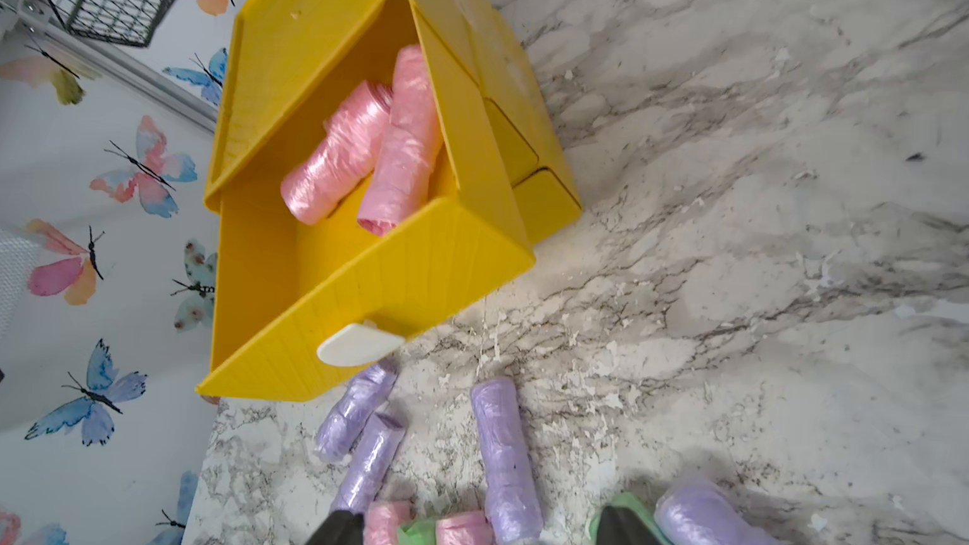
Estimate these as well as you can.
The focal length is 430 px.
How far must I push the gripper forward so the fingertips line up with the purple roll at pixel (x=513, y=507)? -> approx. 13.9 cm
The pink roll at pixel (x=341, y=161) on the left side of the tool? -> yes
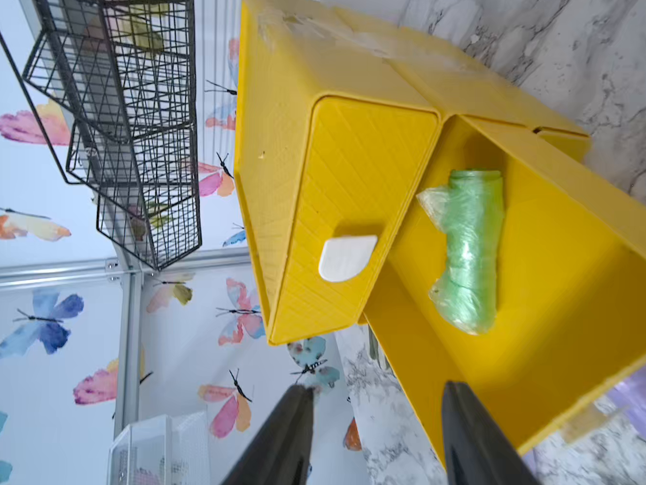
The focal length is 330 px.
How far must I push the gripper forward so the fingertips line up with the green roll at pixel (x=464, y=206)? -> approx. 13.3 cm
The green roll on the left side of the tool? -> no
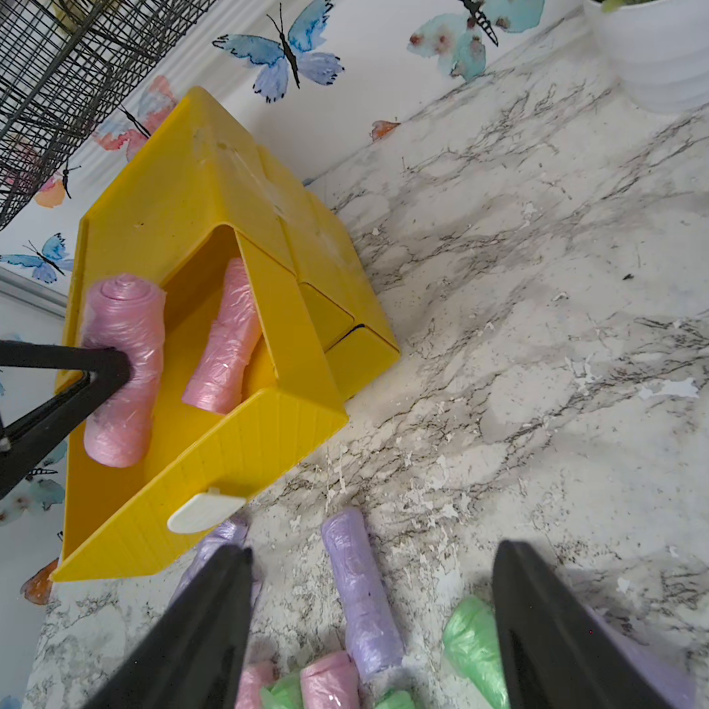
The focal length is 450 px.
How far must I push the gripper forward so the fingertips line up with the green roll at pixel (x=470, y=638)? -> approx. 10.7 cm
The green roll at pixel (x=470, y=638) on the left side of the tool? -> no
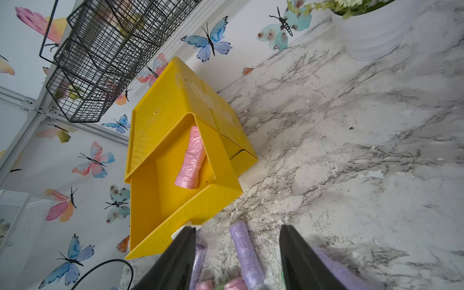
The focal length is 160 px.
How far must I push the gripper forward so the fingertips line up with the purple roll at pixel (x=252, y=272)? -> approx. 10.5 cm
The pink roll at pixel (x=195, y=153) on the left side of the tool? -> yes
